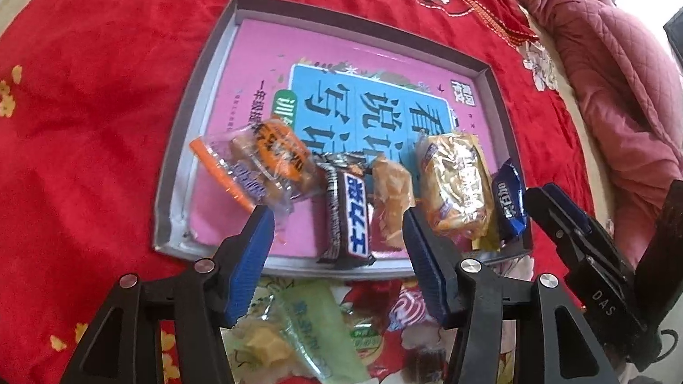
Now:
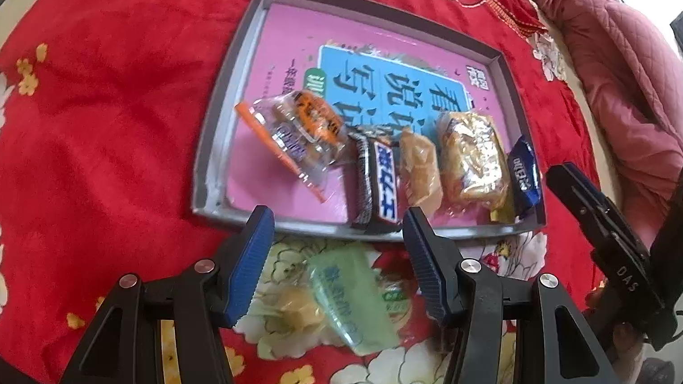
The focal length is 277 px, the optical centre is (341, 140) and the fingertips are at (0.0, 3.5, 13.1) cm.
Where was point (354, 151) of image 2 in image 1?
[323, 181]
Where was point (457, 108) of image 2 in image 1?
[439, 128]
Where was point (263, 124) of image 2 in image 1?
[219, 163]
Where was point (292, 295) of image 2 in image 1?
[260, 330]
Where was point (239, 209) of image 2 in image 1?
[203, 244]
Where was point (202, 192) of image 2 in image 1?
[165, 227]
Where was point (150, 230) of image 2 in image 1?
[116, 266]
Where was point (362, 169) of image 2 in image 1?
[331, 203]
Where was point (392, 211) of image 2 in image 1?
[362, 246]
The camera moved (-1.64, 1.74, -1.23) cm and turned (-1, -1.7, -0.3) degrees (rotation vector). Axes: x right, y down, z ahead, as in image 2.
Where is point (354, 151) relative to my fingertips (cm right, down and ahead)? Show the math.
Same point in image 1: (323, 181)
Lens distortion: small
With the camera's turn undone = (323, 181) rotated by (1, 1.7, 0.3) degrees = (331, 176)
Shift in y = 176 - 151 = 25 px
Pixels from centre = 176 - 140 = 36 px
Depth = (focal length × move down - pixels from centre × move ahead) / shift = (277 × 1.74 - 36 × (-1.23)) / 25 = (481.98 - (-44.28)) / 25 = 526.26 / 25 = 21.1 cm
Right of the camera = (x - centre x) × depth / focal length = (354 - 341) × 21.1 / 277 = 1.0 cm
Down from the camera = (y - centre y) × depth / focal length = (151 - 140) × 21.1 / 277 = 0.8 cm
From the fingertips = (right, down, depth) - fingertips = (1.0, 0.8, 21.1) - (0.0, 3.5, 13.1) = (1.0, -2.7, 8.0) cm
If I closed now, would that point be between the fingertips? no
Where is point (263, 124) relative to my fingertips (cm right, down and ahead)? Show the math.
Same point in image 1: (219, 163)
Lens distortion: too large to triangulate
Depth by eye ≈ 14.8 cm
Right of the camera = (x - centre x) × depth / focal length = (263 - 341) × 14.8 / 277 = -4.2 cm
Down from the camera = (y - centre y) × depth / focal length = (124 - 140) × 14.8 / 277 = -0.9 cm
From the fingertips = (right, down, depth) - fingertips = (-4.2, -0.9, 14.8) - (0.0, 3.5, 13.1) = (-4.2, -4.4, 1.7) cm
If I closed now, would that point be between the fingertips? no
